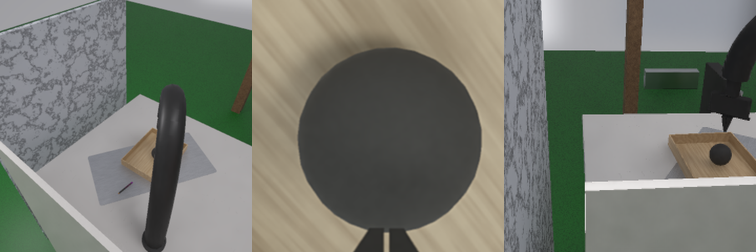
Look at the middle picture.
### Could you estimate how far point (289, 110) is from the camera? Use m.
0.201 m

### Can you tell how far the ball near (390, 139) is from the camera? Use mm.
136 mm

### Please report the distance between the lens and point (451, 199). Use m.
0.149 m

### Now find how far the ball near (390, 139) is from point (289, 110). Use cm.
7.7 cm

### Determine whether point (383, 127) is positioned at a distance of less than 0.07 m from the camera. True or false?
False

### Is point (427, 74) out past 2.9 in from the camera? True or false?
True

